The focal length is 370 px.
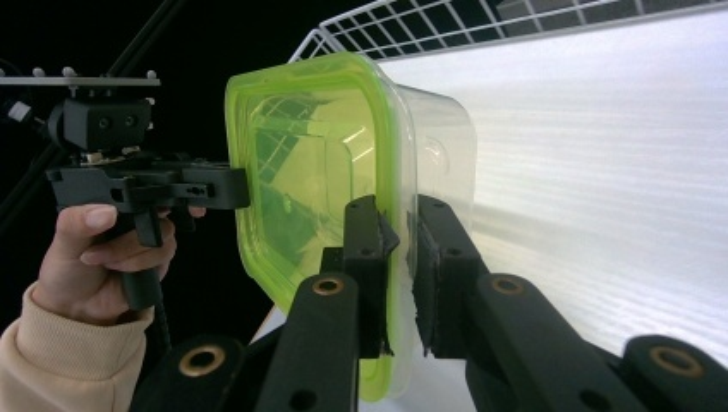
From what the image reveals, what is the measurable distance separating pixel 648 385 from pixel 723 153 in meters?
0.17

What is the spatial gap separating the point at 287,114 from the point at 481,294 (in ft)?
0.52

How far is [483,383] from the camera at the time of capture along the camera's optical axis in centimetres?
6.8

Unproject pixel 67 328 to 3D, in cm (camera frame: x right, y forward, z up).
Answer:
(-22.8, 28.5, -9.5)

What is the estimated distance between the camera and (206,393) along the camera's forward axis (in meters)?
0.05

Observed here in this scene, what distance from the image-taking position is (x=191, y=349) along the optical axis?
2.23 inches

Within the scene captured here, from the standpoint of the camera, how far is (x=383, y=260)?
3.00 inches

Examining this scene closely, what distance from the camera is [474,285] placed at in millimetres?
72

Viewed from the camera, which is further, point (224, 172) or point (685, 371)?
point (224, 172)

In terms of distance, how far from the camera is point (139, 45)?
84.4cm

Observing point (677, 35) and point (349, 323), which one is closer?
point (349, 323)

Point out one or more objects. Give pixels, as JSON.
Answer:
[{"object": "green lip", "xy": [395, 258]}]

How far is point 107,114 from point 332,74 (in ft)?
0.63

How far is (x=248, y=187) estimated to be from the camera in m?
0.24

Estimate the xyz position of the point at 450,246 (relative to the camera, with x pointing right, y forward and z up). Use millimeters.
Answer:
(18, 78, -9)

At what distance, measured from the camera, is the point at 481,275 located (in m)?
0.07

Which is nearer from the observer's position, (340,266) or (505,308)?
(505,308)

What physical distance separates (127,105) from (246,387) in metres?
0.27
